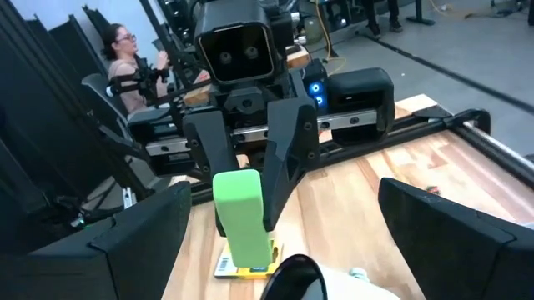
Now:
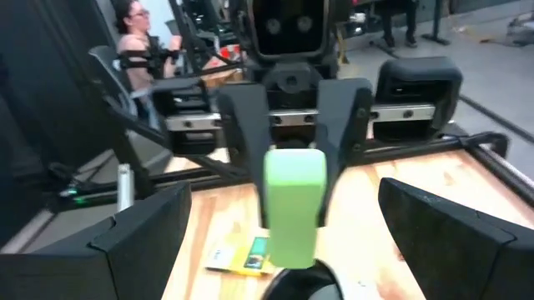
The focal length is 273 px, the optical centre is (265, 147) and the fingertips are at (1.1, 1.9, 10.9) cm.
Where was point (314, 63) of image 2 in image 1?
[267, 84]
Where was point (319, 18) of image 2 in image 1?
[262, 47]
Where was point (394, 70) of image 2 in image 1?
[333, 85]
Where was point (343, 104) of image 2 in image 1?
[289, 121]
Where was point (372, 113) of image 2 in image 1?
[324, 123]
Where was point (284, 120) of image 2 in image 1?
[247, 137]
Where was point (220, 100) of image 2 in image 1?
[186, 127]
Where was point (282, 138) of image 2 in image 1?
[250, 152]
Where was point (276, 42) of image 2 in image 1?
[231, 70]
